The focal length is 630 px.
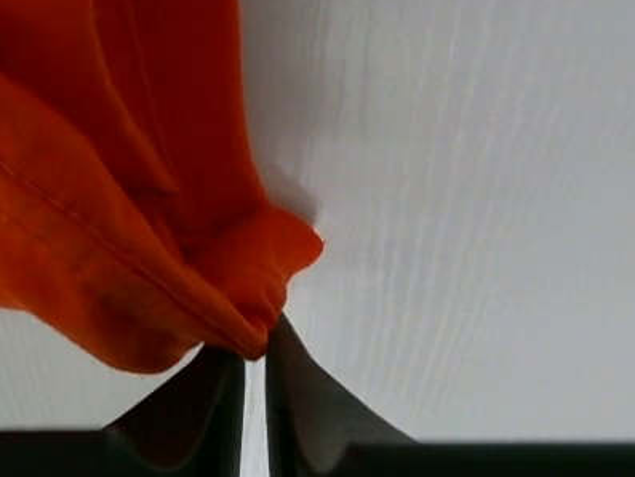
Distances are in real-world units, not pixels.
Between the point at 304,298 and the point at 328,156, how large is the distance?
4.6 centimetres

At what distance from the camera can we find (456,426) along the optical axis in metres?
0.227

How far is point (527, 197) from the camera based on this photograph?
152 millimetres

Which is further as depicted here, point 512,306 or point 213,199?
point 512,306

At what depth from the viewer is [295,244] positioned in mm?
136

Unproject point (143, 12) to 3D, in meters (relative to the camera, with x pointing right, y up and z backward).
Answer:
(-0.028, 0.037, -0.099)

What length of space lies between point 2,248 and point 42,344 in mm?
91

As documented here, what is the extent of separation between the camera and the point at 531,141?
0.462 feet

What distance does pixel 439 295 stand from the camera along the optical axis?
17.3 cm

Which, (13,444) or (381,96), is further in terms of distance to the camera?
(381,96)

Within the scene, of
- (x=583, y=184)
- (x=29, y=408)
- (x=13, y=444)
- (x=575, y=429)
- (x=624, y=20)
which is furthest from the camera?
(x=575, y=429)

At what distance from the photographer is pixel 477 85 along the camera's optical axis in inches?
5.10

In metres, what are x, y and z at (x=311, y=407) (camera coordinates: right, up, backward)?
(-0.001, -0.023, -0.087)

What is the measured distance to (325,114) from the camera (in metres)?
0.129

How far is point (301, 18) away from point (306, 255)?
0.169 ft

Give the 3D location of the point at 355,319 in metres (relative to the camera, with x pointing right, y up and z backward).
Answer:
(0.010, -0.023, -0.176)

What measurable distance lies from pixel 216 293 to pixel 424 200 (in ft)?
0.193

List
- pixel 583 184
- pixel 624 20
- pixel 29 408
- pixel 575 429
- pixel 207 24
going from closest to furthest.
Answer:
pixel 207 24
pixel 624 20
pixel 583 184
pixel 29 408
pixel 575 429

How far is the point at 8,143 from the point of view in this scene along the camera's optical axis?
83 mm

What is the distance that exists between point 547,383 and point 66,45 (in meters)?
0.182

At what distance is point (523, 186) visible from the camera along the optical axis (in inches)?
5.90

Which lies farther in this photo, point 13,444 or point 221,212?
point 221,212
